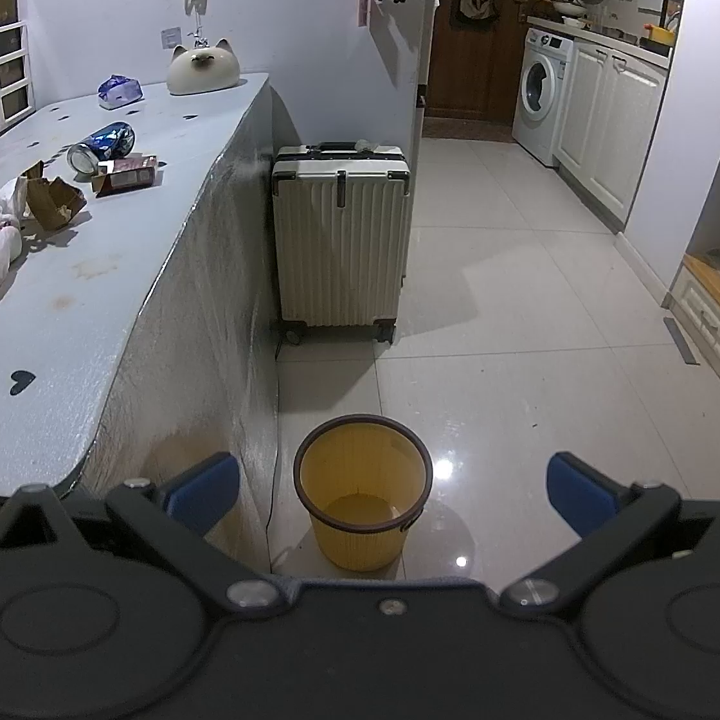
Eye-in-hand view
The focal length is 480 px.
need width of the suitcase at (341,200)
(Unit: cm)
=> That'd be about 34.6 cm.
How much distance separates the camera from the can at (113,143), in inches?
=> The camera is 21.9 in from the can at (113,143).
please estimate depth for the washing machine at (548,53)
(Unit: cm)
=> I'd say 241.4 cm.
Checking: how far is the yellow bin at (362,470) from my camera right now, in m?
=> The camera is 1.001 m from the yellow bin at (362,470).
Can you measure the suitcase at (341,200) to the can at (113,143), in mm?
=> Approximately 647 mm.
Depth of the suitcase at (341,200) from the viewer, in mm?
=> 1142 mm or so.
